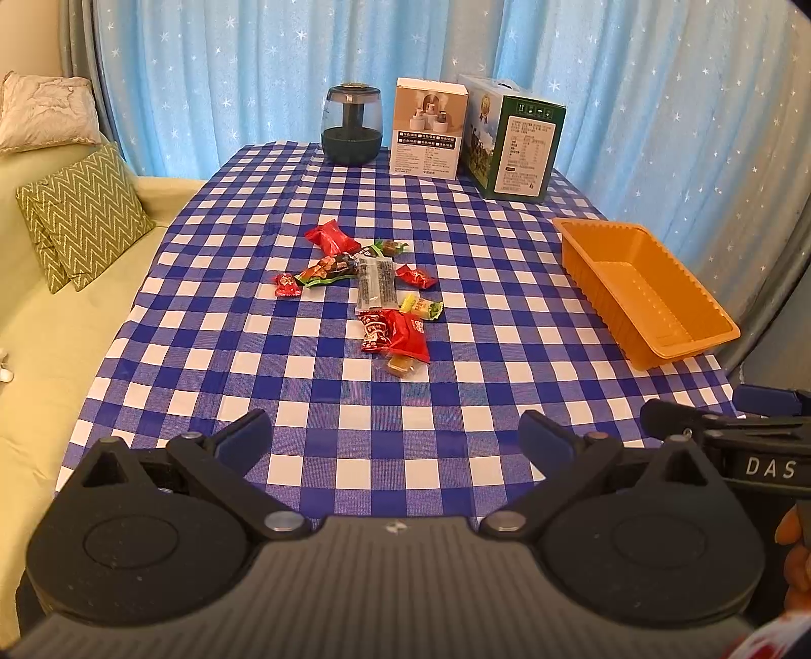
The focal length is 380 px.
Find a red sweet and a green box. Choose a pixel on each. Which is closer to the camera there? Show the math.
Red sweet: at (418, 278), depth: about 45.5 cm
Green box: at (513, 131), depth: about 57.3 cm
Depths: 45.5 < 57.3
Closer to the camera: red sweet
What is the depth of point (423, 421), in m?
0.33
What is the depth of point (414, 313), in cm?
42.5
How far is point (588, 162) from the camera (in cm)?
90.0
